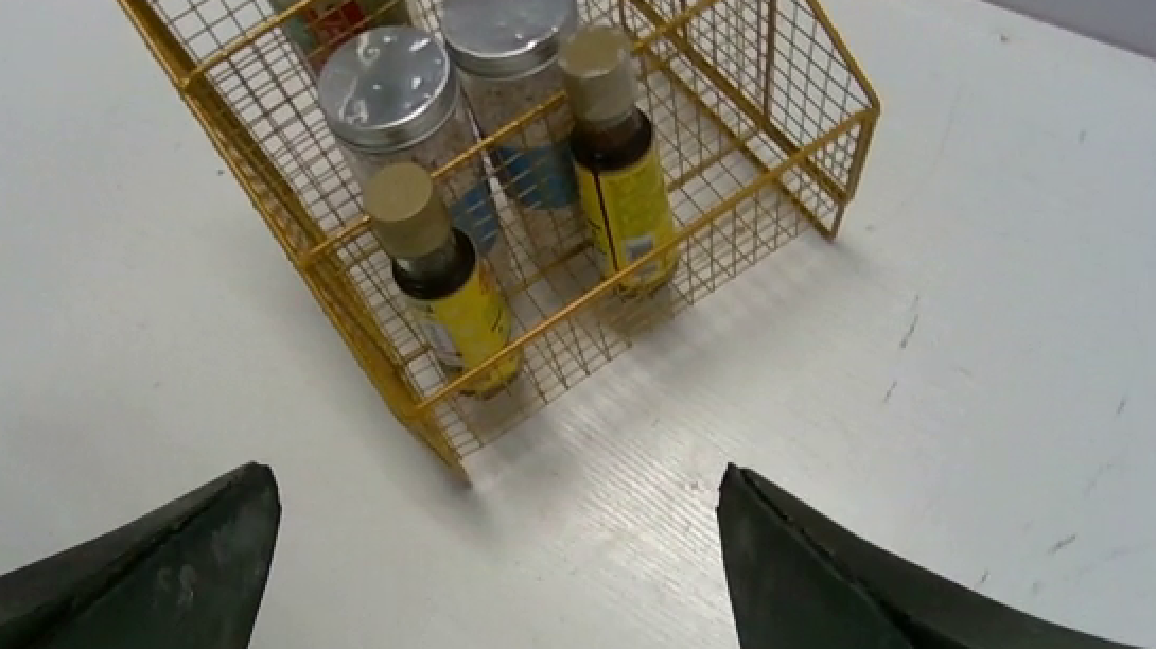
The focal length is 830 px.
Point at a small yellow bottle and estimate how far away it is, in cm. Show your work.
Pixel: (450, 285)
Opposite edges: (398, 283), (472, 246)
Span in pixels = √((472 - 398)² + (283 - 246)²) = 83 px
Physical span ≈ 3.4 cm
Distance = focal length × physical span / span in pixels = 830 × 3.4 / 83 = 34.0 cm
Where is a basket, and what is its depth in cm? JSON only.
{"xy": [756, 94], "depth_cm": 48.2}
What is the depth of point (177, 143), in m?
0.608
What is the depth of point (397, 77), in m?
0.340
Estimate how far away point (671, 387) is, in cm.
46.5
